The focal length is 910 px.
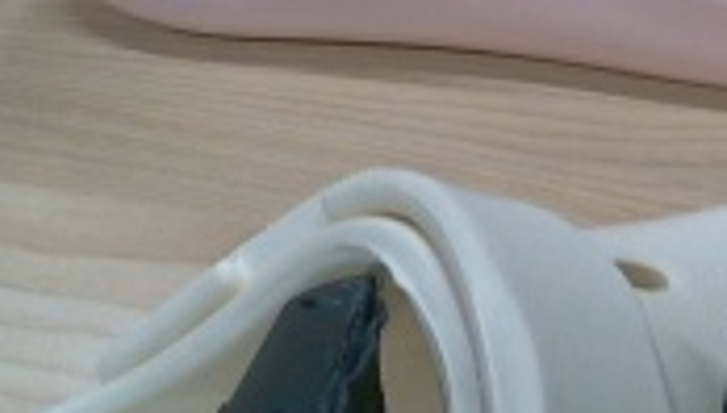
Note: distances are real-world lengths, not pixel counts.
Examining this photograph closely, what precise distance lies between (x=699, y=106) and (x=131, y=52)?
164 millimetres

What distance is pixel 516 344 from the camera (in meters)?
0.090

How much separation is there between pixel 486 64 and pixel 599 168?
0.047 metres

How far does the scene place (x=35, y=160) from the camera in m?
0.266

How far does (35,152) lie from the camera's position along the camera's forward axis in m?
0.268

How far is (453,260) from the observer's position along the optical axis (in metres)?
0.094

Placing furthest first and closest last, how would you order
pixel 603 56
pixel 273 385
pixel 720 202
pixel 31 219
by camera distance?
pixel 31 219 > pixel 603 56 > pixel 720 202 > pixel 273 385

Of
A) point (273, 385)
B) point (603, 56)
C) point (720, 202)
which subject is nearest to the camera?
point (273, 385)

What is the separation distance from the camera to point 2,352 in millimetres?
230

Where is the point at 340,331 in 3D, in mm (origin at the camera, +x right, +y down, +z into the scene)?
(-2, 12, 89)

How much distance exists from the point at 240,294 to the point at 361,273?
0.070 feet

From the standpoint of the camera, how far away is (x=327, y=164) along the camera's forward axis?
24.0 centimetres

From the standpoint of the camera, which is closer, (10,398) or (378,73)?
(10,398)

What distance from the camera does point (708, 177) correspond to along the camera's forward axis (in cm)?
21.1

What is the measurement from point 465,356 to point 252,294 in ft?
0.106

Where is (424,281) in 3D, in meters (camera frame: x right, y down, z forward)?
(0.006, 0.008, 0.090)

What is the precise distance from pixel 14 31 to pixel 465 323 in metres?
0.248

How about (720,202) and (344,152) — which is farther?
(344,152)

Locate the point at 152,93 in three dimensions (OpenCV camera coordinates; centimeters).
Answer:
(-5.8, -3.1, 27.0)

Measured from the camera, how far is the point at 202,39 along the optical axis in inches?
10.97

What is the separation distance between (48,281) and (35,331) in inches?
0.56

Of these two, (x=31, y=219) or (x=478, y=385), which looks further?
(x=31, y=219)

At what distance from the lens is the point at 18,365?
0.227 m
